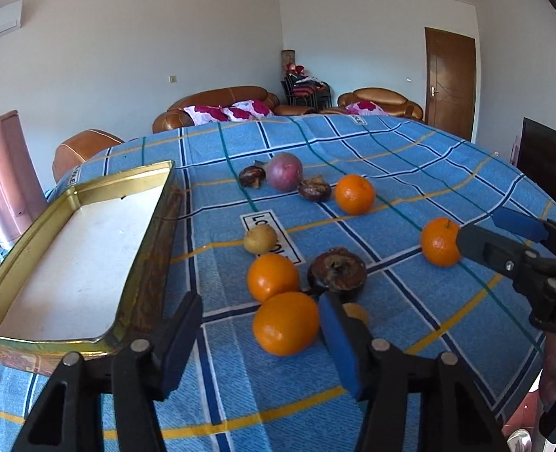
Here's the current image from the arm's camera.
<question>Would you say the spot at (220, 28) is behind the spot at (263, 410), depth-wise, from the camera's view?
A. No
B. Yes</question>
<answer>B</answer>
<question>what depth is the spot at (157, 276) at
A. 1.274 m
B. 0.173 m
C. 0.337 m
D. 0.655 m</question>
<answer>B</answer>
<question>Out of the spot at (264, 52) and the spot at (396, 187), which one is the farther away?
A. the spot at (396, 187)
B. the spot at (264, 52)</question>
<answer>B</answer>
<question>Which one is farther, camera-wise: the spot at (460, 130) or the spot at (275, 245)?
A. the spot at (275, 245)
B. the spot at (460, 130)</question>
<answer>B</answer>
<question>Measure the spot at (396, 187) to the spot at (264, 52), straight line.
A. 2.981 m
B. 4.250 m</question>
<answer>B</answer>
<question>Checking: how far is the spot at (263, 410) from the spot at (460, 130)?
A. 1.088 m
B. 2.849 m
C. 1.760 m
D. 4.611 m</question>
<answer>D</answer>
